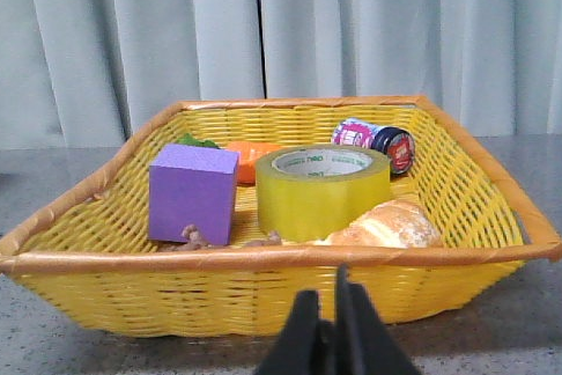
Across the image, toward the purple block at pixel (194, 195), which way does the translucent yellow tape need to go? Left or right?

Left.

Gripper fingertips to the bright yellow woven basket at pixel (267, 287), straight line: at most 39 centimeters?

Yes.

Would the gripper's fingertips be short of the translucent yellow tape after a 10 centimeters push forward?

Yes.

